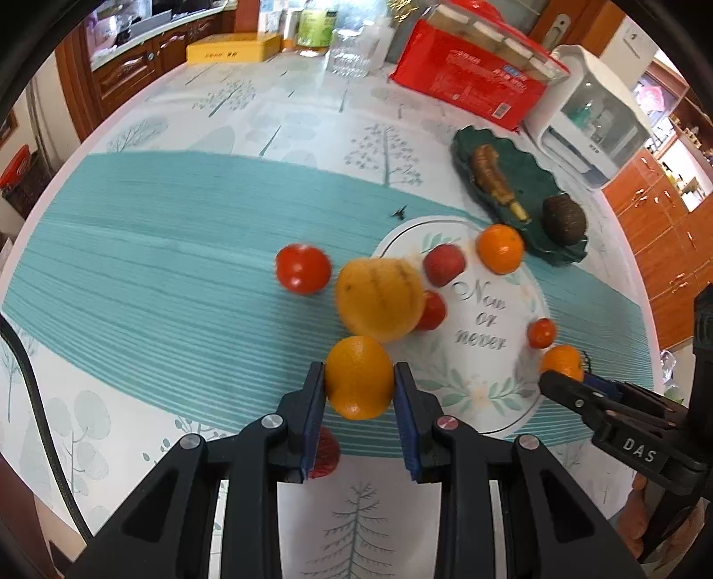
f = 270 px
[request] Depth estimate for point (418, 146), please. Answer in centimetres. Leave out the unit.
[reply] 29.3
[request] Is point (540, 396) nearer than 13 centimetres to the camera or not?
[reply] no
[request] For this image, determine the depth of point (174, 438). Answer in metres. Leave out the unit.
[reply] 0.126
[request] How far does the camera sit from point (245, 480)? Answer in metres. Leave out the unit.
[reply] 0.051
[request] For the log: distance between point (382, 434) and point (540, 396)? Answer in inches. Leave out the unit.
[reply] 6.1
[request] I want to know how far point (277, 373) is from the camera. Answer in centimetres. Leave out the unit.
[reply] 16.0
